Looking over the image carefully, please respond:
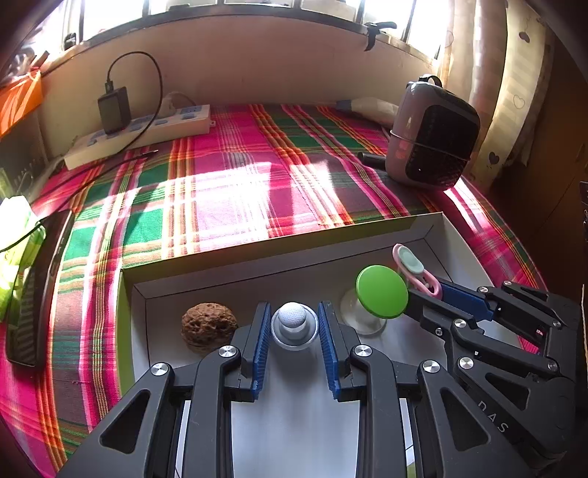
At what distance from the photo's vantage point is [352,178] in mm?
242

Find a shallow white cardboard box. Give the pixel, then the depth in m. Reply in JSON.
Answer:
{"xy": [279, 257], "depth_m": 0.137}

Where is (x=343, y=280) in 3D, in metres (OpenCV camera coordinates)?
(0.034, 0.021, 0.153)

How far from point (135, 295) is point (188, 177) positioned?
141mm

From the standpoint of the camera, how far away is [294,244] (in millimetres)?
133

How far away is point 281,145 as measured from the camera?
0.882 ft

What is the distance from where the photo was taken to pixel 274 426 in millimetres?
92

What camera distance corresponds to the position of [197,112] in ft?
0.88

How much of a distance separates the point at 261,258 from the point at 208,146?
19.7 cm

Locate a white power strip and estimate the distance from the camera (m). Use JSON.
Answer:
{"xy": [178, 125], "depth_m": 0.246}

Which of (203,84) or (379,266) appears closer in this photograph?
(379,266)

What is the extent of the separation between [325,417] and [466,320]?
9.2 centimetres

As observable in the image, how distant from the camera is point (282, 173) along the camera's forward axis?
22.6 cm

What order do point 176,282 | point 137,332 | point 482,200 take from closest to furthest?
point 137,332 → point 176,282 → point 482,200

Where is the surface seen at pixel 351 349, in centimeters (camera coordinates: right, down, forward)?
(2.2, 3.9, 8.0)

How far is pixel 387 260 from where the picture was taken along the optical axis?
169 millimetres

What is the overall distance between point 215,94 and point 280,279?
38.9 centimetres

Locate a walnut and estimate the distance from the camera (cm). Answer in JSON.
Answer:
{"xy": [208, 325], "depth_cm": 10.4}

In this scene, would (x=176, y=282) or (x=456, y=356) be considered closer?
(x=456, y=356)

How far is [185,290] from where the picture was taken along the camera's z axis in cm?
13.0
